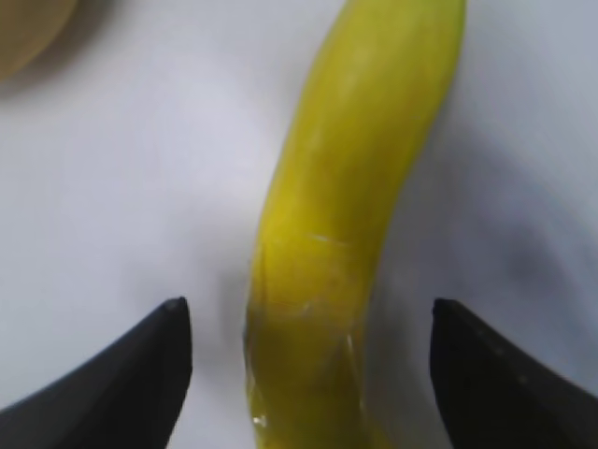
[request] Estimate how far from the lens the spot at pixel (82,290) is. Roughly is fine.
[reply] around 5 inches
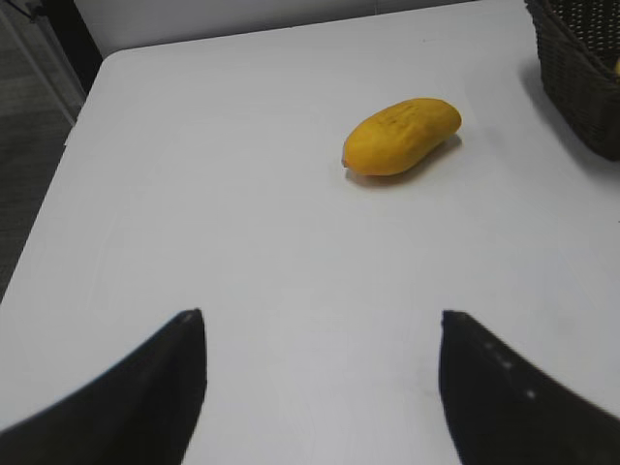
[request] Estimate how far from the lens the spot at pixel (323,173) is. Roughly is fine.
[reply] around 18 inches
